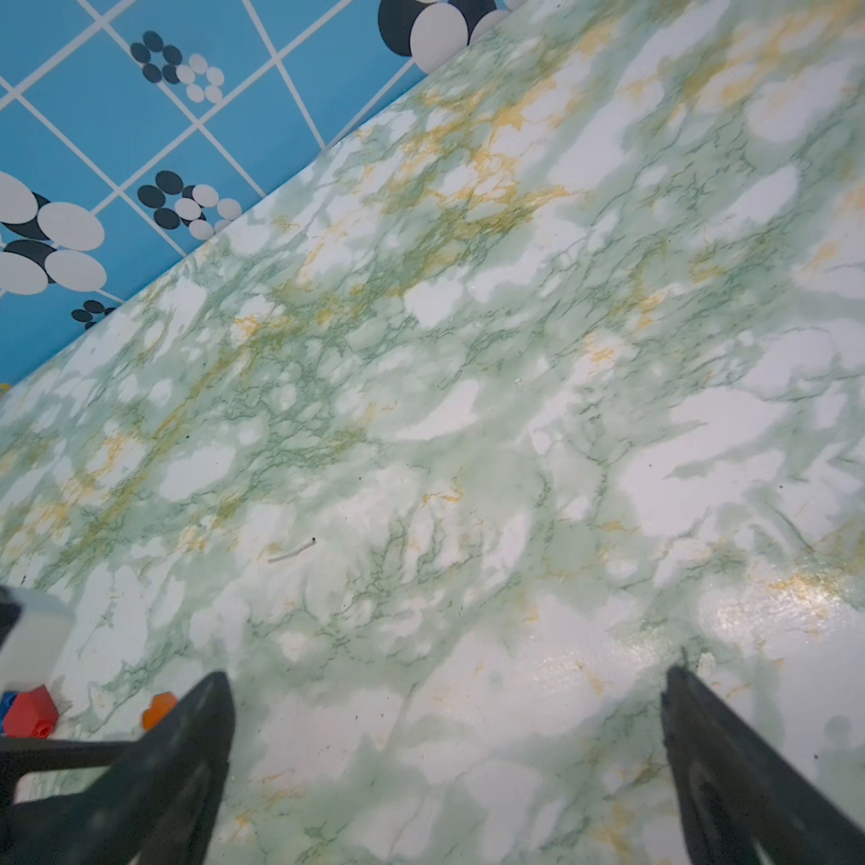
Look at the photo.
### Fingertips: closer than 200mm to the thin white scrap located at <290, 553>?
No

